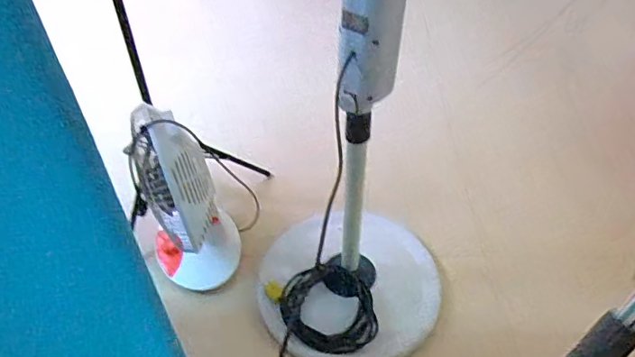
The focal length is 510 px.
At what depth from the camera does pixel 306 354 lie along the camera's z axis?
0.950 m

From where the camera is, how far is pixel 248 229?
115.4cm

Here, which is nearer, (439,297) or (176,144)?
(176,144)

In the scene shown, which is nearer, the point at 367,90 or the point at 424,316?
the point at 367,90

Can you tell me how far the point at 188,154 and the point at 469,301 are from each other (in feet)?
2.044

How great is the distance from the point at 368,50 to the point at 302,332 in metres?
0.549

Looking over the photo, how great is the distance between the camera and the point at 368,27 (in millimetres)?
656

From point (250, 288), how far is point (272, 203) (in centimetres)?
22.5

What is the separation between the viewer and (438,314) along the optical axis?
3.322 ft

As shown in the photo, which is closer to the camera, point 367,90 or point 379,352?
point 367,90

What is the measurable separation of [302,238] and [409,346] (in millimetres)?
320

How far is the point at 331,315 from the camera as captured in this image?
3.225 ft

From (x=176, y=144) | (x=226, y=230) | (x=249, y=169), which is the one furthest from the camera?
(x=249, y=169)

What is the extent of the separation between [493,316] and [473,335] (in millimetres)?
57

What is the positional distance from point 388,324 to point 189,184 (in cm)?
46.6

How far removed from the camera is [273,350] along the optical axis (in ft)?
3.583

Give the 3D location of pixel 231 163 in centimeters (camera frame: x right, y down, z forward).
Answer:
(-20.5, -3.5, 121.6)

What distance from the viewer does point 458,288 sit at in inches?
40.95

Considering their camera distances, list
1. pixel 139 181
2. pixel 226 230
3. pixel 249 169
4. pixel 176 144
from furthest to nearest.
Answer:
pixel 249 169, pixel 226 230, pixel 139 181, pixel 176 144

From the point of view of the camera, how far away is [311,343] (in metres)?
0.957

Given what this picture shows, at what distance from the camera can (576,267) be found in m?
1.032

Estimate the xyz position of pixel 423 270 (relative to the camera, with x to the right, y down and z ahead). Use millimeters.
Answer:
(221, 193, 1064)

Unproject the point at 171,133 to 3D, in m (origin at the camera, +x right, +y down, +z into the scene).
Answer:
(-0.257, -0.079, 0.898)
